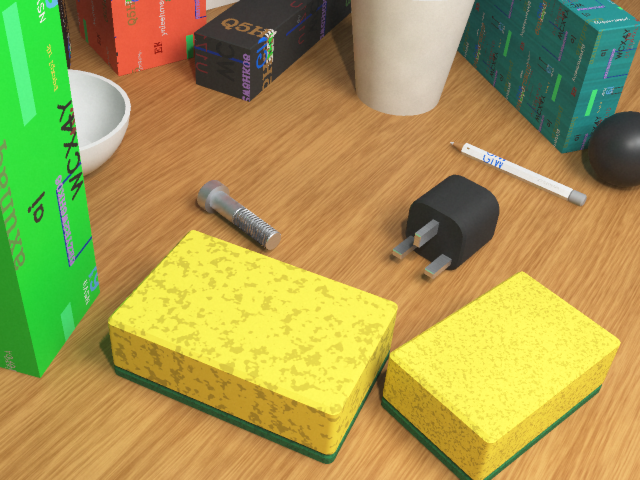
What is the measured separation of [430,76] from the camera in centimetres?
57.5

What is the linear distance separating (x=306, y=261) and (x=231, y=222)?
5.0cm

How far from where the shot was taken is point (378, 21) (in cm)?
54.6

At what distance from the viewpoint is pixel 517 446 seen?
37.1cm

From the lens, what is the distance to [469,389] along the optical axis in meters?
0.36

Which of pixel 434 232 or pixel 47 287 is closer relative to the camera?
pixel 47 287

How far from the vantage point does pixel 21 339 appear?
38.3cm

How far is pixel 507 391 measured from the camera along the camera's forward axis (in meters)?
0.36

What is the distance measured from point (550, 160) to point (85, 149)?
300mm

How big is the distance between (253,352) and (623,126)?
28.8 cm

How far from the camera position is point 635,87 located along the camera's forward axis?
0.65 metres

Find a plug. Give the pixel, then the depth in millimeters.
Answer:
(449, 224), 455 millimeters

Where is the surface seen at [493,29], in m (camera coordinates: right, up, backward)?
(0.127, 0.154, -0.619)

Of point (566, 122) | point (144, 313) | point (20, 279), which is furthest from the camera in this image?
point (566, 122)

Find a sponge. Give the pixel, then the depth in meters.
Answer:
(497,376), 0.369 meters

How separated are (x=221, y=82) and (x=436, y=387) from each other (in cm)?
31.6

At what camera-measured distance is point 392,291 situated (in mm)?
460

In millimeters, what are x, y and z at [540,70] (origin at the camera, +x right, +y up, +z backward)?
(150, 115, -575)
